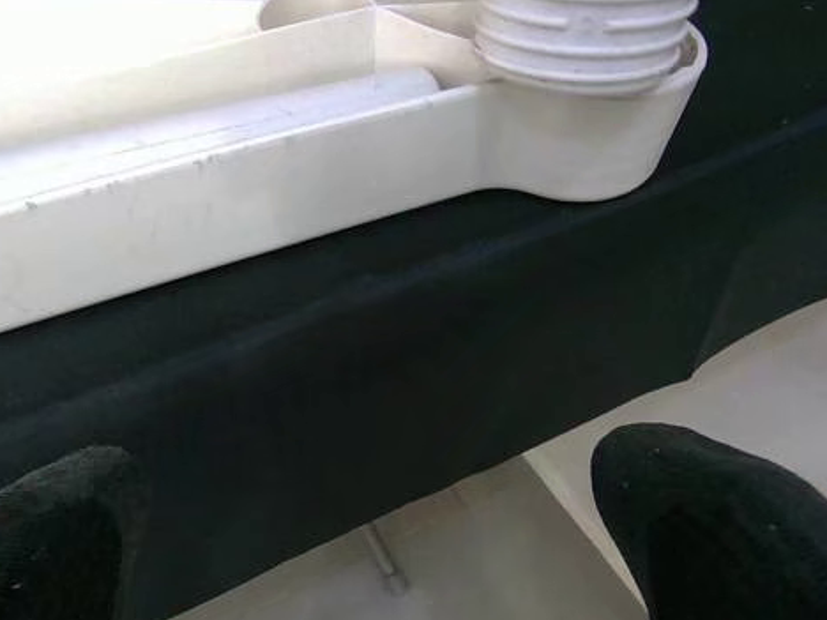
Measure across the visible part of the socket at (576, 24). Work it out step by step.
Actual size ≈ 4.9 cm
Opposite edges: (476, 24), (690, 24)
Apparent size = 690 − 476 = 214 px
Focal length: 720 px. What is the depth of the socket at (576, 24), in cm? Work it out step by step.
Depth = focal length × actual size / apparent size = 720 × 4.9 / 214 = 16.5 cm
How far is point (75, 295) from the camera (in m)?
0.19
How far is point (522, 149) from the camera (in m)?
0.21
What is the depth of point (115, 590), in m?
0.09
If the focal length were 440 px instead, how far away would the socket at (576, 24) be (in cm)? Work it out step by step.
Depth = focal length × actual size / apparent size = 440 × 4.9 / 214 = 10.1 cm
